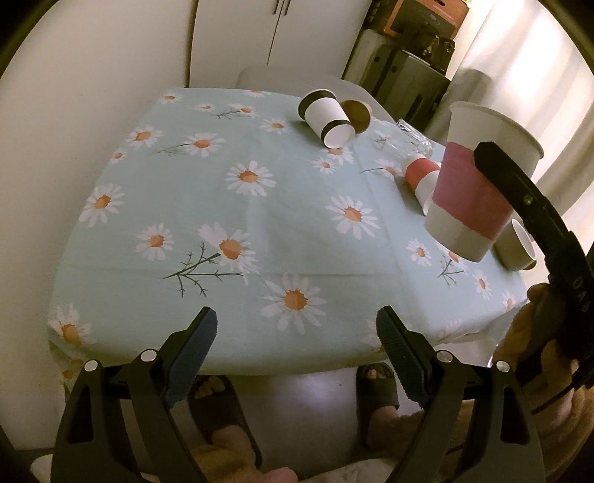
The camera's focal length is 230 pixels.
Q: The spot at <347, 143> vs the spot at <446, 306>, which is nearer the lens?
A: The spot at <446, 306>, it seems.
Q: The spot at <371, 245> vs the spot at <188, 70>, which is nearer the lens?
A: The spot at <371, 245>, it seems.
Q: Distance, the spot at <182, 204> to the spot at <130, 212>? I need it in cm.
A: My estimate is 6.3 cm.
